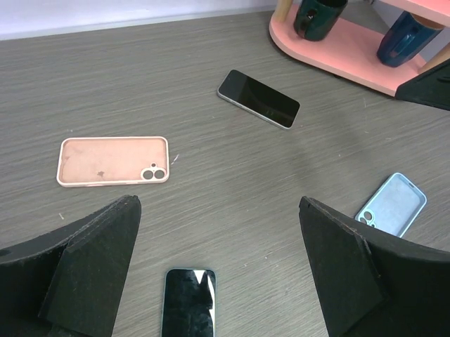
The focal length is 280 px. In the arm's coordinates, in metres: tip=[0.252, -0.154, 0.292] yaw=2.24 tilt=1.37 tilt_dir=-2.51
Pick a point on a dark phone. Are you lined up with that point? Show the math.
Dark phone: at (190, 291)
Going straight down, the gripper lands at: (189, 272)
Error right in the picture ~ 0.003 m
Error up in the picture ~ -0.022 m
Picture right, in the arm's axes = (cos(yaw), sin(yaw)) = (cos(2.24), sin(2.24)) = (-0.620, 0.784)
Picture up, in the arm's axes = (-sin(yaw), cos(yaw)) = (-0.784, -0.620)
Move = error right * picture right + error up * picture up = 0.003 * (-0.620, 0.784) + (-0.022) * (-0.784, -0.620) = (0.015, 0.016) m
Target = tip + move = (0.252, -0.154) + (0.015, 0.016) = (0.267, -0.138) m
Length of the move = sqrt(0.015**2 + 0.016**2) = 0.022 m
Lined up (within 0.02 m)? 0.022 >= 0.02, so no
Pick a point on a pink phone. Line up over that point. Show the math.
Pink phone: at (99, 161)
Going straight down, the gripper lands at: (189, 272)
Error right in the picture ~ -0.149 m
Error up in the picture ~ 0.164 m
Picture right, in the arm's axes = (cos(yaw), sin(yaw)) = (cos(2.24), sin(2.24)) = (-0.620, 0.784)
Picture up, in the arm's axes = (-sin(yaw), cos(yaw)) = (-0.784, -0.620)
Move = error right * picture right + error up * picture up = -0.149 * (-0.620, 0.784) + 0.164 * (-0.784, -0.620) = (-0.036, -0.218) m
Target = tip + move = (0.252, -0.154) + (-0.036, -0.218) = (0.216, -0.372) m
Length of the move = sqrt((-0.036)**2 + (-0.218)**2) = 0.221 m
Lined up to begin with (within 0.02 m)? 0.221 >= 0.02, so no
